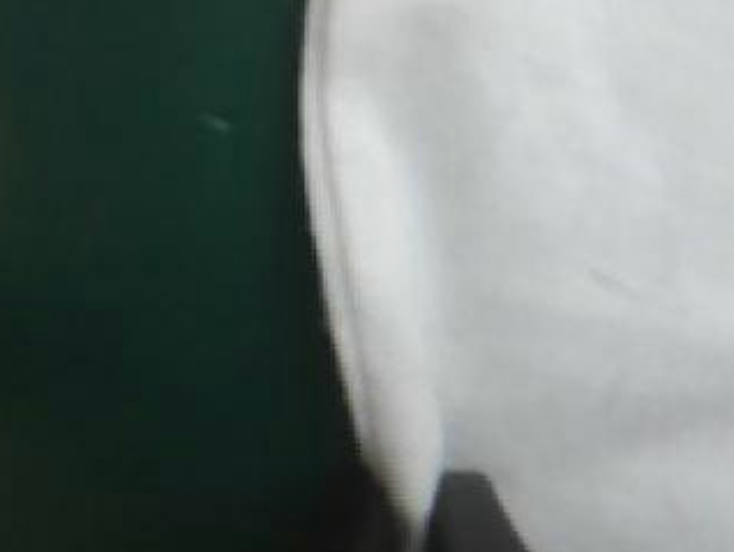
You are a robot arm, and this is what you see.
If I'm looking through this camera, how far away is the spot at x=326, y=287, in centimeters? Answer in JSON.
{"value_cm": 10.6}
If I'm looking through this camera, how far away is the spot at x=31, y=21, in centimeters? Answer in JSON.
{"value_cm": 9.7}
If I'm looking through this camera, how far away is the spot at x=730, y=382, in centimeters? Answer in JSON.
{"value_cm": 11.1}
If I'm looking through this camera, how far away is the spot at x=534, y=250, in centimeters? Answer in JSON.
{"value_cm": 10.5}
If I'm looking through this camera, how far away is the spot at x=95, y=280, in centimeters? Answer in JSON.
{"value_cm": 10.5}
If I'm looking through this camera, how far away is the spot at x=414, y=421, in centimeters? Answer in JSON.
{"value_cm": 11.0}
